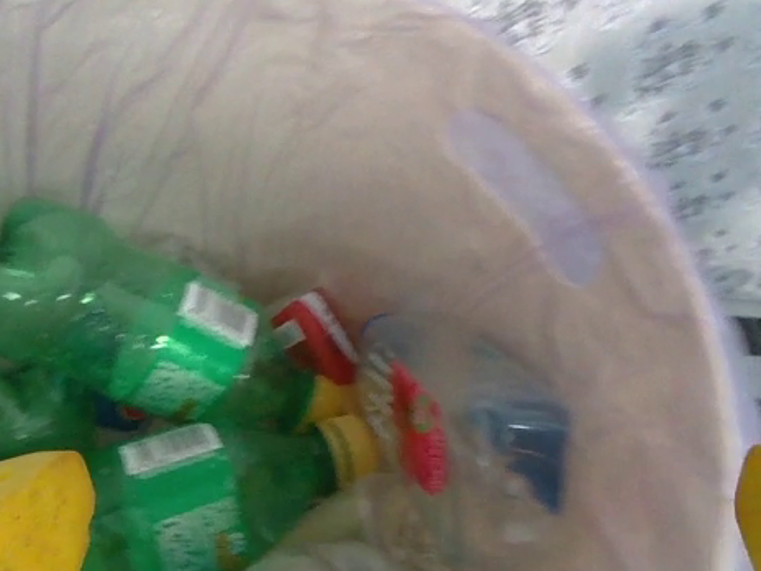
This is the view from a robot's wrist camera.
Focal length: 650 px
- distance, fingertips to the bin at pixel (591, 343) (inches): 6.4
